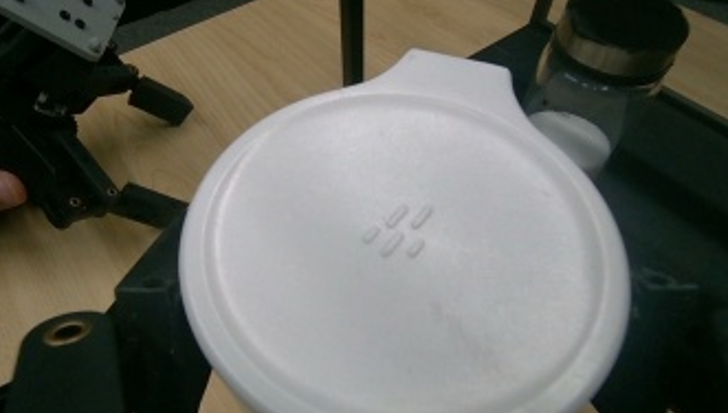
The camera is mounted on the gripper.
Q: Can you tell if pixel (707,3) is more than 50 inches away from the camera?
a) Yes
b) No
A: a)
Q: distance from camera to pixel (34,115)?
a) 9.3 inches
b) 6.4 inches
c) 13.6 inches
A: a)
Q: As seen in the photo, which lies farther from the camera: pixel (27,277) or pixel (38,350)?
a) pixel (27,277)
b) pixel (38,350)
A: a)
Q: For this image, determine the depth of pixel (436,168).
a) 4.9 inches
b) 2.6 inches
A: b)
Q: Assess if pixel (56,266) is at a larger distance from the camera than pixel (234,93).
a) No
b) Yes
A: a)
